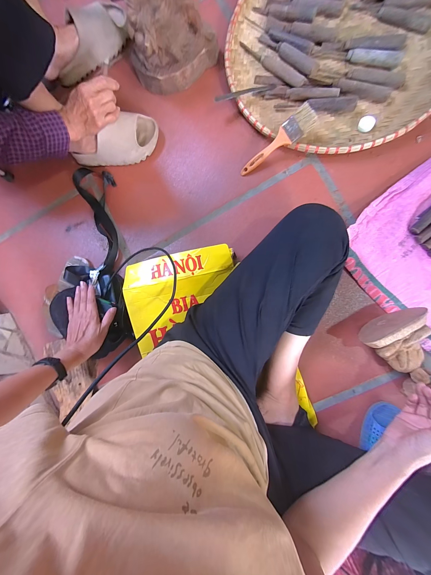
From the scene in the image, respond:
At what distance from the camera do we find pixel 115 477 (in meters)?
0.156

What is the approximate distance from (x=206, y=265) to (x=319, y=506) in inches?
18.62

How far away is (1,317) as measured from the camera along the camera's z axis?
590 millimetres

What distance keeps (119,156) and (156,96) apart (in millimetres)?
189

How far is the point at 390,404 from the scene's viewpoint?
0.464 metres

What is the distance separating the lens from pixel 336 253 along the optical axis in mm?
361

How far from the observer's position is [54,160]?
0.606m

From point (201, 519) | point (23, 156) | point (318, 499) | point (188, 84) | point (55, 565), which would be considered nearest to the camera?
point (55, 565)

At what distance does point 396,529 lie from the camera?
0.347 meters

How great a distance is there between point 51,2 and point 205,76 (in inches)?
20.82

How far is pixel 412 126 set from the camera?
1.446 feet

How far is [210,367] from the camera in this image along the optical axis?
1.238 ft

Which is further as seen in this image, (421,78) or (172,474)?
(421,78)

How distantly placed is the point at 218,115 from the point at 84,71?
400 millimetres

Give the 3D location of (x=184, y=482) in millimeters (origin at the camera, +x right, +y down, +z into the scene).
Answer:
(-26, 160, 178)

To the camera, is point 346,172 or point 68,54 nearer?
point 346,172

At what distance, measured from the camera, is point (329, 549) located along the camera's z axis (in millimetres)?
319

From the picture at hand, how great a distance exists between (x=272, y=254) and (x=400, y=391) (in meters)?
0.414

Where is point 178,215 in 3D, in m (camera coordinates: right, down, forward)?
(-0.094, -0.183, 0.555)

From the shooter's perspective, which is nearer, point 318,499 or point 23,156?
point 318,499

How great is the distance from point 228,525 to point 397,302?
507 mm

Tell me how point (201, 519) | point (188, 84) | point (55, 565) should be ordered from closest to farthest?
point (55, 565)
point (201, 519)
point (188, 84)

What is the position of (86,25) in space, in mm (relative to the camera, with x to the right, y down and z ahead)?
(-311, -631, 522)
